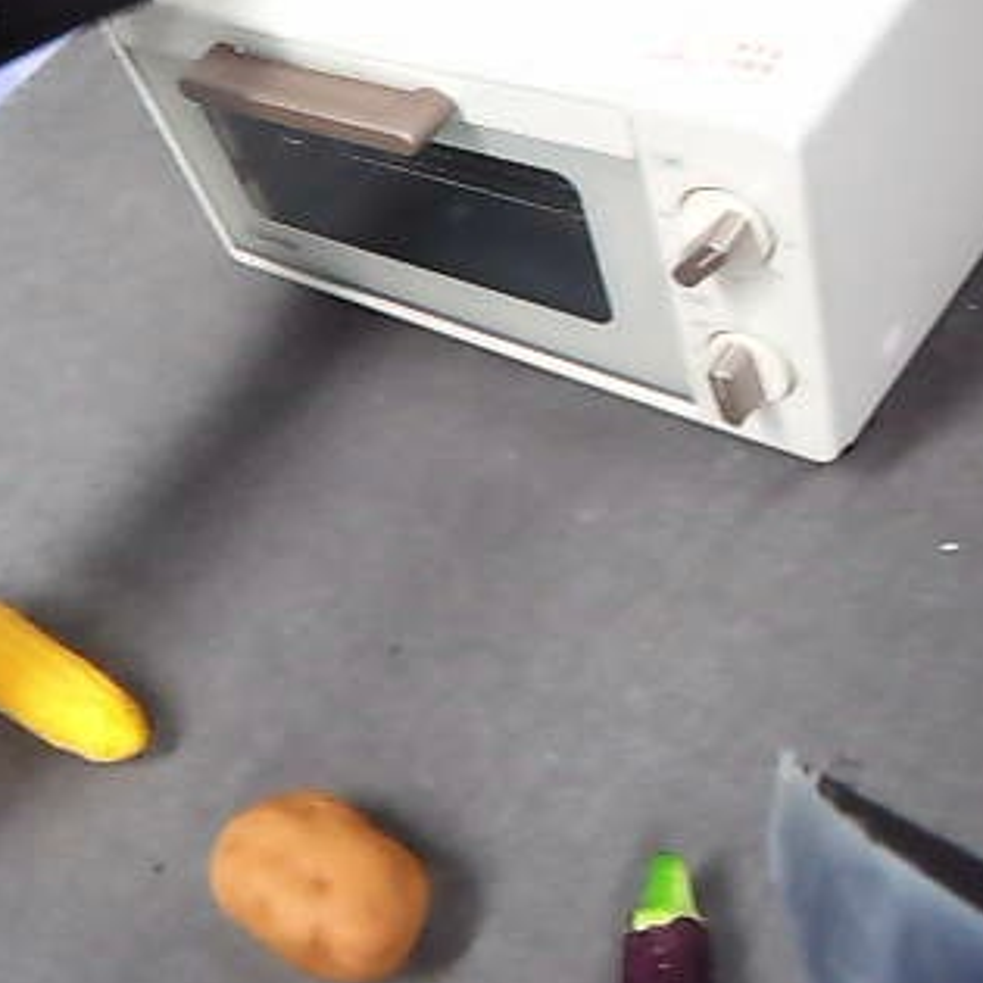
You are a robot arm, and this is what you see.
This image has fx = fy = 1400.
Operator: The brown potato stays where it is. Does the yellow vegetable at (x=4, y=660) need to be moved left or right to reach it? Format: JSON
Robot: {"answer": "right"}
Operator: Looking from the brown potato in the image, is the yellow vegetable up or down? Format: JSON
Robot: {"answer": "up"}
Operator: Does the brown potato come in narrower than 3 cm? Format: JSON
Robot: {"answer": false}
